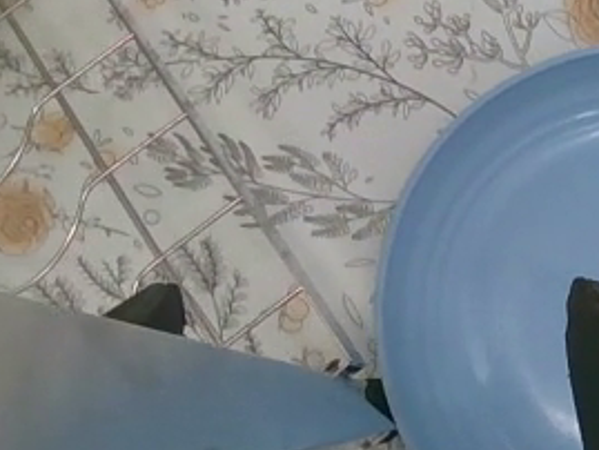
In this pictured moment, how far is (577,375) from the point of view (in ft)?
0.456

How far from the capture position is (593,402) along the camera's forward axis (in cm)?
12.8

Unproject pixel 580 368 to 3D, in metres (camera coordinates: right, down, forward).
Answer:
(0.045, 0.023, 0.137)

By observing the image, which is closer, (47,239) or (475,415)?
(475,415)

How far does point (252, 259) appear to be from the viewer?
13.60 inches

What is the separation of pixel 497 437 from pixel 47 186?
0.203 meters

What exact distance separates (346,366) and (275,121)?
10.2 centimetres

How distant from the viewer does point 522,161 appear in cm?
32.2

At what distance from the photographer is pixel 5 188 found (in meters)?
0.369

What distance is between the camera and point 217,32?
14.47 inches

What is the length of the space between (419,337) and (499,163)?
0.071 meters

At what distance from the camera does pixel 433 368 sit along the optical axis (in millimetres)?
318

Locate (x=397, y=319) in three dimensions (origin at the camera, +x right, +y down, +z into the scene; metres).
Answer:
(0.036, 0.035, 0.322)

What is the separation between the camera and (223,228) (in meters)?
0.350

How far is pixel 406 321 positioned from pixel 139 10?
17.5 centimetres

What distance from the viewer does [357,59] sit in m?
0.355

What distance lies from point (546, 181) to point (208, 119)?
138 millimetres

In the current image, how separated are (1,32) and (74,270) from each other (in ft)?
0.365

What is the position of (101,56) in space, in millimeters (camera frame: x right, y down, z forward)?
(-82, -71, 373)

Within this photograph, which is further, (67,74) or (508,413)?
(67,74)

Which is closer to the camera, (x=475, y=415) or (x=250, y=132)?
(x=475, y=415)
